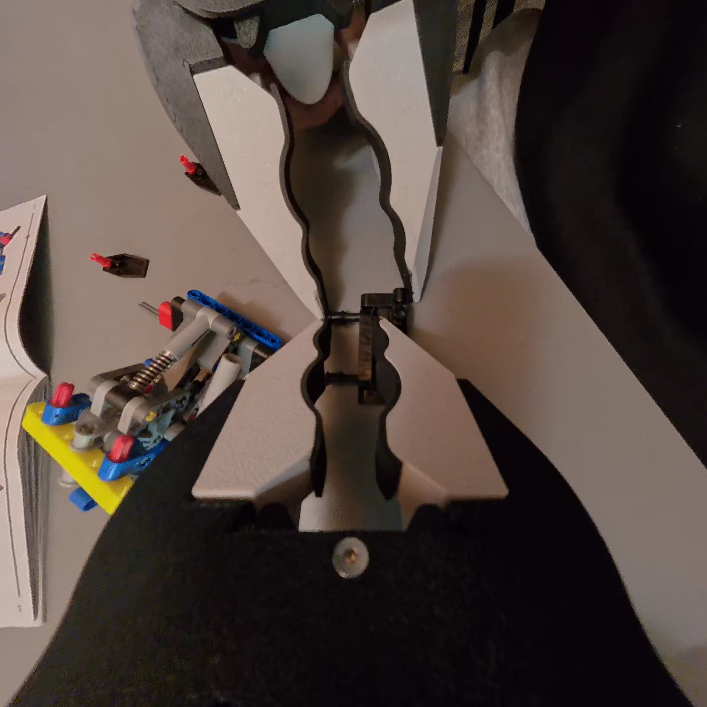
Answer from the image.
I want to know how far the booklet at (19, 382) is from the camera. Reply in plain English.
I'd estimate 18.3 centimetres.
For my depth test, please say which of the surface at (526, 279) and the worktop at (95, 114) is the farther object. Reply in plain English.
My answer is the worktop at (95, 114).
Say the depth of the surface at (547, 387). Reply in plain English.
Around 13.8 centimetres.
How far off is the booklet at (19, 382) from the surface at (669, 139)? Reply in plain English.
My estimate is 36.5 centimetres.
